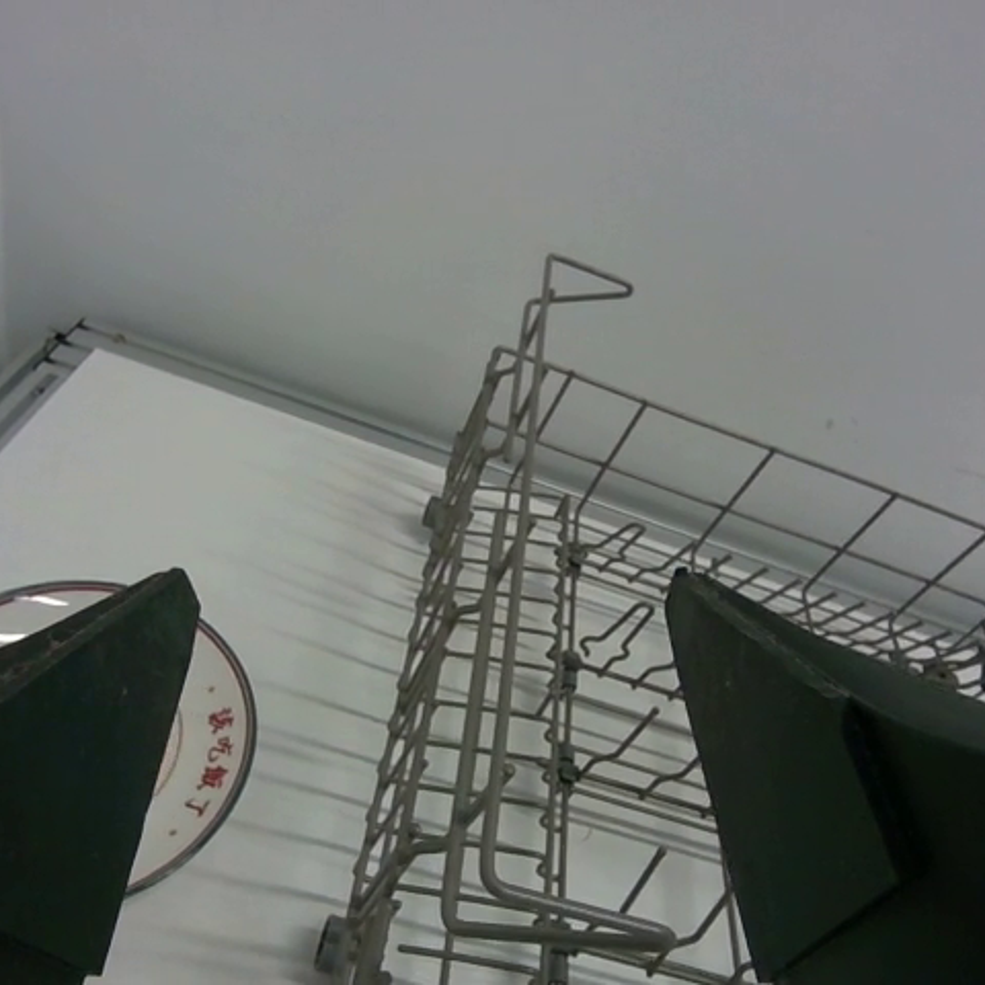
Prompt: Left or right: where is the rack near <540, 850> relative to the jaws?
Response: right

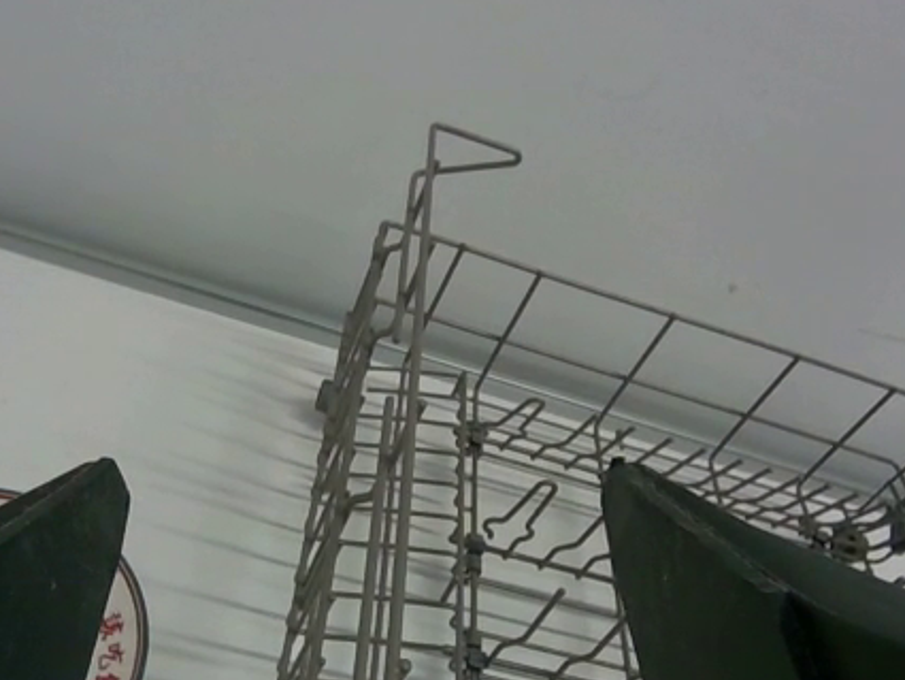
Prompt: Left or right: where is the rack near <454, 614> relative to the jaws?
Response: right

